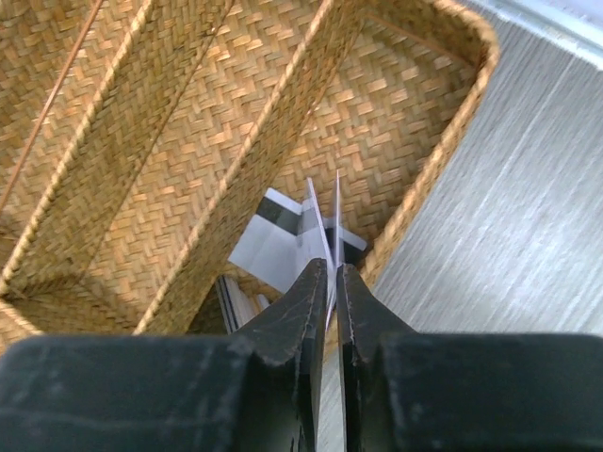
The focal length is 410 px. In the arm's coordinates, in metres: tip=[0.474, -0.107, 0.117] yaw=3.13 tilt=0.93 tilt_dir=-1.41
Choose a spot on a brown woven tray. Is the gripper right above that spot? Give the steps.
Brown woven tray: pixel (135, 110)
Going straight down, the gripper lands at: (369, 260)
Offset right in the picture ≈ -0.133 m
Offset up in the picture ≈ 0.087 m
Picture right, in the arm's axes = (cos(yaw), sin(yaw)) = (cos(3.13), sin(3.13)) = (-1.000, 0.012)
Picture up, in the arm's axes = (-sin(yaw), cos(yaw)) = (-0.012, -1.000)
Move = offset right × picture right + offset up × picture up = -0.133 × (-1.000, 0.012) + 0.087 × (-0.012, -1.000) = (0.132, -0.089) m
Goal = tip + move = (0.474, -0.107) + (0.132, -0.089) = (0.606, -0.196) m
Length of the move = √(0.132² + (-0.089)²) = 0.159 m
Lined up (within 0.02 m)? 0.159 ≥ 0.02, so no
